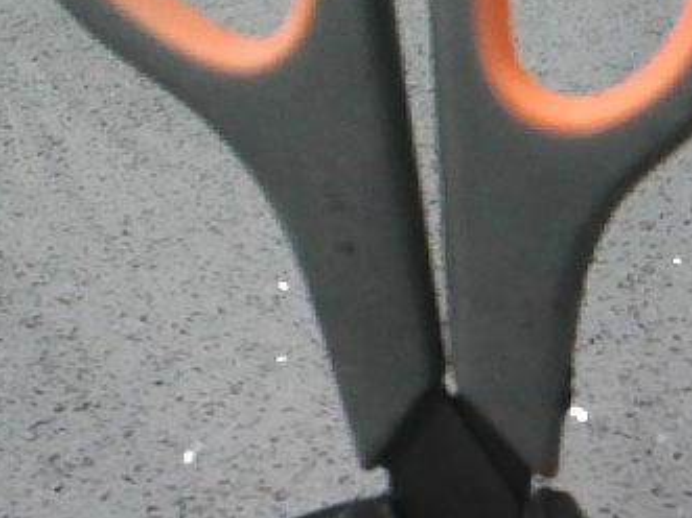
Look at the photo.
Input: Determine whether the surface at (297, 170) is positioned farther from the camera than the surface at (653, 437). Reply YES or NO.
Output: NO
Input: Need depth of the scissors at (417, 237) from the camera.
Output: 9.1 cm
Input: Give the depth of the surface at (379, 274) relative to the camera.
Output: 9.1 cm
Input: If you measured straight from the surface at (95, 257) to the scissors at (417, 237) with a ruler, what would you get?
Output: 28.8 cm
Input: How far does the surface at (690, 374) lie from the point of view of this shot?
Output: 26.9 cm
Input: Which is closer: the surface at (95, 257), the surface at (350, 360)?
Output: the surface at (350, 360)
